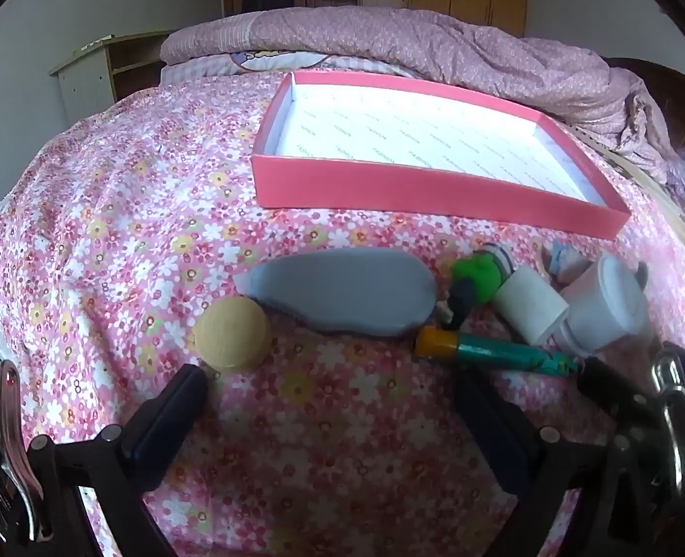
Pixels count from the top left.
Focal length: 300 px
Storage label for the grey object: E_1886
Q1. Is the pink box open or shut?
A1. Open

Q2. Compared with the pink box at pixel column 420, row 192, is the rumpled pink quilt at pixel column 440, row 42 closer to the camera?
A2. nope

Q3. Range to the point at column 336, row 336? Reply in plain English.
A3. Estimated at 12.1cm.

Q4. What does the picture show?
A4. Two black gripper arms reach over a bed with a floral sheet, where several small objects lie in front of a shallow pink box.

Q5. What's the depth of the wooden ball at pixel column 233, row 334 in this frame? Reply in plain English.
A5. Maybe 10.8cm.

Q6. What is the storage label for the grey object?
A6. E_1886

